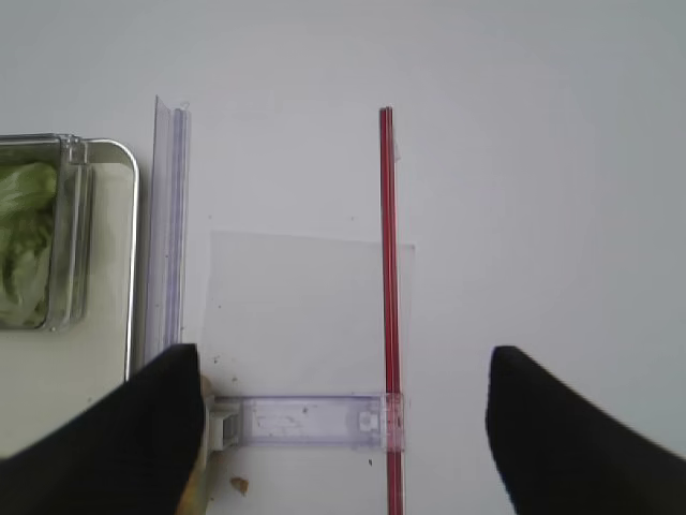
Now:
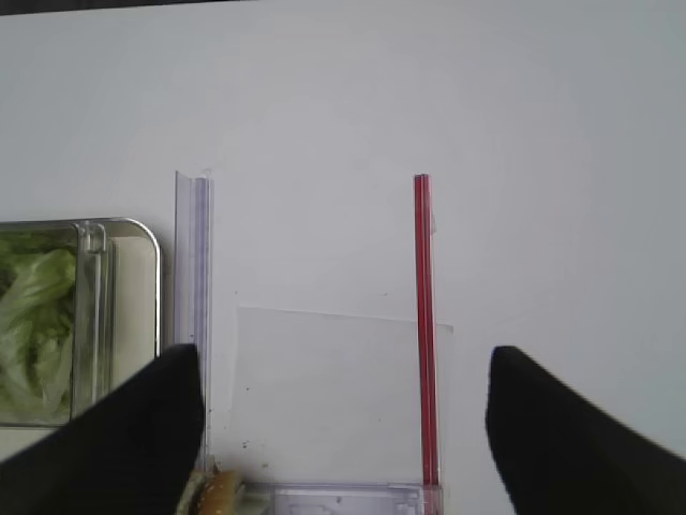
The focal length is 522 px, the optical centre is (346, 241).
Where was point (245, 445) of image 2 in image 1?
[217, 360]
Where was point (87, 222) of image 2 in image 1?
[69, 137]
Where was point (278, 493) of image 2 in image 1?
[246, 403]
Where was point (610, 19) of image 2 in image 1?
out of view
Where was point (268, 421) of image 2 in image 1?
[238, 336]
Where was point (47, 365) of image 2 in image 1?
[24, 272]
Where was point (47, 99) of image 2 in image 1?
[35, 37]
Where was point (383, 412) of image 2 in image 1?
[348, 326]
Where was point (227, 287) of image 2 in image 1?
[202, 210]
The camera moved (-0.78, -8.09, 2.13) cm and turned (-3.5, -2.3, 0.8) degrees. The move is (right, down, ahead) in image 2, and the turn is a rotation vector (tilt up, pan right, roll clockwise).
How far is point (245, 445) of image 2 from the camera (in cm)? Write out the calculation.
Match in image 1: (217, 360)
Lens distortion: small
Without the rotation = (217, 360) rotated by (3.5, 2.3, -0.8) degrees = (242, 328)
Disparity in y = 328 − 445 = -117 px
Pixels from centre = 328 − 241 = 87 px
Depth = (focal length × move down − pixels from centre × move ahead) / disparity = (522 × (-8.09) − 87 × 2.13) / (-117) = (-4222.98 − 185.31) / (-117) = -4408.29 / (-117) = 37.7 cm
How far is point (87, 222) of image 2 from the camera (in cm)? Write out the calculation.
Match in image 1: (69, 137)
Lens distortion: small
Without the rotation = (69, 137) rotated by (3.5, 2.3, -0.8) degrees = (90, 110)
Disparity in y = 110 − 222 = -112 px
Pixels from centre = 110 − 241 = -131 px
Depth = (focal length × move down − pixels from centre × move ahead) / disparity = (522 × (-8.09) − (-131) × 2.13) / (-112) = (-4222.98 − (-279.03)) / (-112) = -3943.95 / (-112) = 35.2 cm
